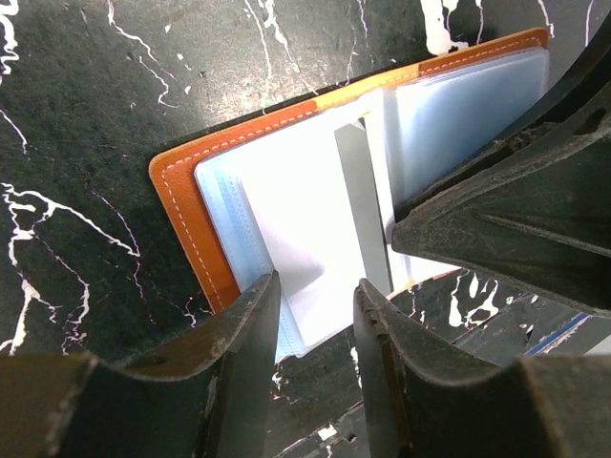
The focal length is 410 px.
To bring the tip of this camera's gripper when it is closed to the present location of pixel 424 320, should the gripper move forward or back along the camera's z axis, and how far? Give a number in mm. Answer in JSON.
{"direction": "forward", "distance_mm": 76}

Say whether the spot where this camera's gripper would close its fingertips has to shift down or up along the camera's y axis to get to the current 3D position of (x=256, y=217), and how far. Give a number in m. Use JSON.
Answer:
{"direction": "up", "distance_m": 0.023}

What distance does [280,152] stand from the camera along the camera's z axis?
0.452 feet

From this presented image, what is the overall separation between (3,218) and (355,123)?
0.11 meters

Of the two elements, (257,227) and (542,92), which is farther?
(542,92)

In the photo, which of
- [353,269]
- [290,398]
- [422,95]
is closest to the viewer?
[422,95]

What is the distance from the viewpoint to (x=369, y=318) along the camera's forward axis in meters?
0.10

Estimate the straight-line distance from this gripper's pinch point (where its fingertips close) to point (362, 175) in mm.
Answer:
44

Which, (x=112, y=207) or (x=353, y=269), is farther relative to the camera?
(x=353, y=269)

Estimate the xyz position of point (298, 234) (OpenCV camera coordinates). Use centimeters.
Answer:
(-0.3, 0.2, 15.3)

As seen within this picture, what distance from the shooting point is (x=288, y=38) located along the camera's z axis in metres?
0.13

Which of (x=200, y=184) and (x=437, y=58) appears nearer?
(x=200, y=184)

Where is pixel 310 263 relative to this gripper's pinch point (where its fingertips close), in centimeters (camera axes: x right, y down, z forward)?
(-0.1, -0.6, 1.1)

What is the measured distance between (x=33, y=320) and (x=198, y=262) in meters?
0.05

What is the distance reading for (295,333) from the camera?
171mm

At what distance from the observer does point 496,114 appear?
6.51 inches

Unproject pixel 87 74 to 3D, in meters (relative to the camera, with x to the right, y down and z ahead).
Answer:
(-0.058, -0.041, 0.112)

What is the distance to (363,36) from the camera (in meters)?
0.14

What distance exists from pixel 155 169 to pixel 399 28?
0.10 m

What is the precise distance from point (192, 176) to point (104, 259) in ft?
0.13

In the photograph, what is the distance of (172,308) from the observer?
0.501 ft

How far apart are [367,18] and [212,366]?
0.12 m

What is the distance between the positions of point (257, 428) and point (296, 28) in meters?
0.12

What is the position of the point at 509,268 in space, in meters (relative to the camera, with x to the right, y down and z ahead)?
(0.075, 0.015, 0.149)

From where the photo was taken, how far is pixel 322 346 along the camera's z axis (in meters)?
0.20

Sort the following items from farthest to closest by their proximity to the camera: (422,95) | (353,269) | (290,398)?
(290,398) > (353,269) > (422,95)

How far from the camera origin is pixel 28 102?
109 millimetres
